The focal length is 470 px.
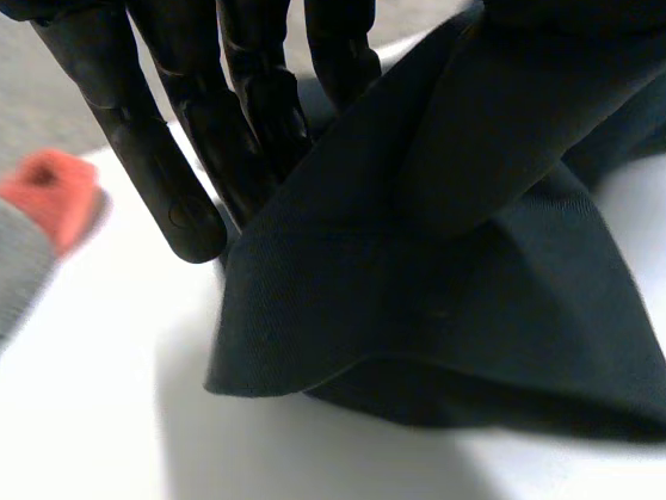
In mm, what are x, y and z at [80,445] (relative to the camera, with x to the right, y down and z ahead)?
(-88, 68, 160)

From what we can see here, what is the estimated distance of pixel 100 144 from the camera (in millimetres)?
591

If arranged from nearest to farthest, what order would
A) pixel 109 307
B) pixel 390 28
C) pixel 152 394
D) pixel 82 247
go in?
pixel 152 394 → pixel 109 307 → pixel 82 247 → pixel 390 28

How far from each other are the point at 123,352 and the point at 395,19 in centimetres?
63.5

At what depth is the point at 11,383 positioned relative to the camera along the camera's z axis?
0.192 meters

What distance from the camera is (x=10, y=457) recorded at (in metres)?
0.160

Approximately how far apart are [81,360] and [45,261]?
0.349ft

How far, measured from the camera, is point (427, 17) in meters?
0.692

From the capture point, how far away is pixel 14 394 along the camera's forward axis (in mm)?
187

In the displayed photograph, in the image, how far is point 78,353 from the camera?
20.1cm

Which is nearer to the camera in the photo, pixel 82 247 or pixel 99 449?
pixel 99 449

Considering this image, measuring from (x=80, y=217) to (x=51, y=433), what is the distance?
0.168 m

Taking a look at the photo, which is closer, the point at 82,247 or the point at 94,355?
the point at 94,355

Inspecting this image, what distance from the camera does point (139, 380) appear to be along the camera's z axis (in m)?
0.180

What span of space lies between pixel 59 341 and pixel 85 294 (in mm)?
37

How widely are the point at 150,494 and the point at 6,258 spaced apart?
18.9cm

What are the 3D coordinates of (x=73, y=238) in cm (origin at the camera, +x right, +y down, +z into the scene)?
(-16.4, -0.8, 29.1)

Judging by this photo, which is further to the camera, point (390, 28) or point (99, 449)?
point (390, 28)

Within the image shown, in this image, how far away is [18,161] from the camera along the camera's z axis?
564 mm

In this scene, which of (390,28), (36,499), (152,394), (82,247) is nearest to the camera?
(36,499)

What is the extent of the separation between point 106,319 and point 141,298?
1.8 cm

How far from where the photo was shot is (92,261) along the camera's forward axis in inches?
10.64

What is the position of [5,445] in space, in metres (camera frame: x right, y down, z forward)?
(-0.119, 0.071, 0.165)
